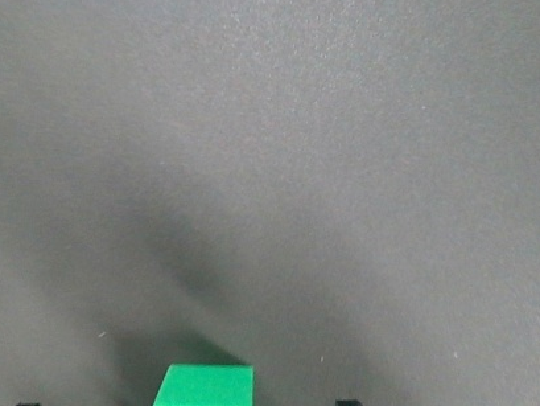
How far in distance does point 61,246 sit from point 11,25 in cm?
8.4

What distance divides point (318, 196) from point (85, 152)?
9.0 cm

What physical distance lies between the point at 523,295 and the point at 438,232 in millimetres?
42

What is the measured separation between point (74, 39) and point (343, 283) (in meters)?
0.14

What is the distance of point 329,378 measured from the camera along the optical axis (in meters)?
0.20

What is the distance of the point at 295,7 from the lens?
187 millimetres

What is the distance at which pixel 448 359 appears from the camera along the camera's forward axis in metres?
0.20

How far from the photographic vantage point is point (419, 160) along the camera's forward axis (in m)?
0.20

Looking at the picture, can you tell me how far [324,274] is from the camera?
0.655 feet

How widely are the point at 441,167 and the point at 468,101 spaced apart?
0.03 m

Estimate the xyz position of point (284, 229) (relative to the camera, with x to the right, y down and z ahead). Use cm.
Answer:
(0.5, 1.0, 19.7)

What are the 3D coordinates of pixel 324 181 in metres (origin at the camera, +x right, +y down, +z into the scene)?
(0.020, -0.008, 0.195)

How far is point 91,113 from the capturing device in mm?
190

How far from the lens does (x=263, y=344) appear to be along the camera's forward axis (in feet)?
0.67

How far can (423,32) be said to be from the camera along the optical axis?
0.621 feet

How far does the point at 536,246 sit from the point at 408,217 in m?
0.05

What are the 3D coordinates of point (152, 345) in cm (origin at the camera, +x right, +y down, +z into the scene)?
(-4.8, 5.8, 20.2)

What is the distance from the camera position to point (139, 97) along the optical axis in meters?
0.19
